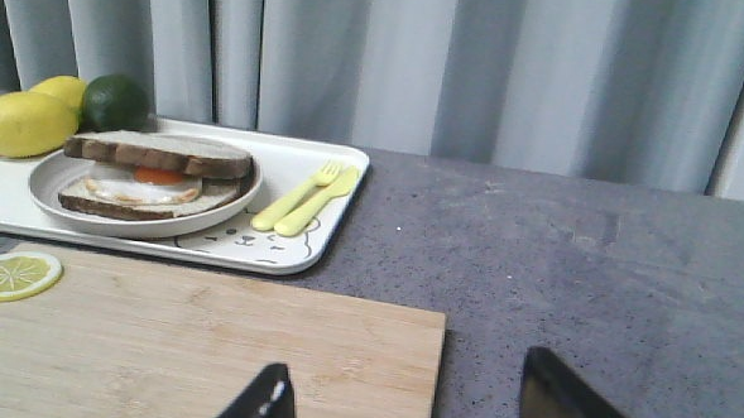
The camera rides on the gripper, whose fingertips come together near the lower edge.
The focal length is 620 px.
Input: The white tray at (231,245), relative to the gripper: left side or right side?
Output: left
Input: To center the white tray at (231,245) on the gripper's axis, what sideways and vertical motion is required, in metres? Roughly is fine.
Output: left 0.15m / down 0.12m
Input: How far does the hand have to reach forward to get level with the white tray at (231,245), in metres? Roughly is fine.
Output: 0.39m
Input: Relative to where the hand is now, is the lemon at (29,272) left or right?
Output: left
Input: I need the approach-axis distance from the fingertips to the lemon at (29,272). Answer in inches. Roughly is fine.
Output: 12in
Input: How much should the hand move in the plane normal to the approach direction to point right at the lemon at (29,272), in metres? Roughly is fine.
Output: left 0.26m / down 0.11m
